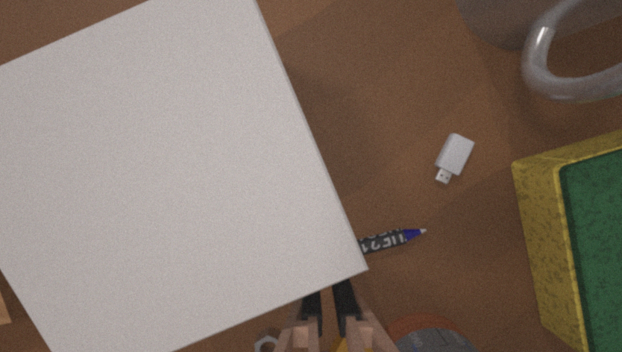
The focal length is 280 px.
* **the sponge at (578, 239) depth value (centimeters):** 13.6
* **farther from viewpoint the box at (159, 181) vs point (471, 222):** point (471, 222)
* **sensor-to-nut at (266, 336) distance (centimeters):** 16.6
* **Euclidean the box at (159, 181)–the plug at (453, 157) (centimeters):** 14.6
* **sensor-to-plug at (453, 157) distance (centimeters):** 15.8
